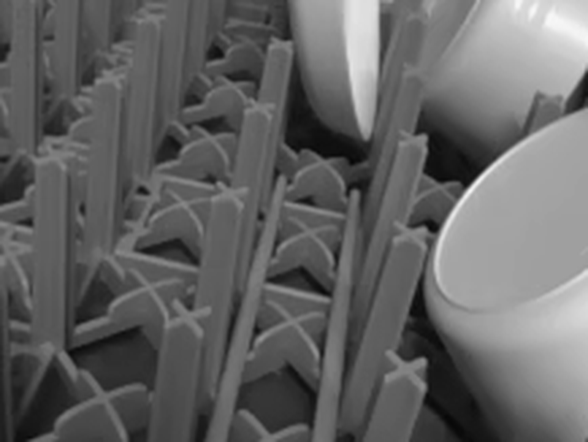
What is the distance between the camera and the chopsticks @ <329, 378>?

Approximately 30.5 cm.

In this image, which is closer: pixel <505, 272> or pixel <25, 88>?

Pixel <505, 272>, it seems.

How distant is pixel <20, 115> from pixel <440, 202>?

19.4 cm or so.

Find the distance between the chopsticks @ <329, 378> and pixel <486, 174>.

Around 8.7 cm, point to point.

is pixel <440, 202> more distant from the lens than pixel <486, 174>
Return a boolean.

true

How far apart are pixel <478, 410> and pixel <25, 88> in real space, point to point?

About 23.1 cm apart.

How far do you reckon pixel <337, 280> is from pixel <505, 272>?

About 9.5 cm, straight-line.

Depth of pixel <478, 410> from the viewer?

Estimated at 31.1 cm.

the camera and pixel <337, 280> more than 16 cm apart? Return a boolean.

true

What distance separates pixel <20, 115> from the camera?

I'd say 38.9 cm.

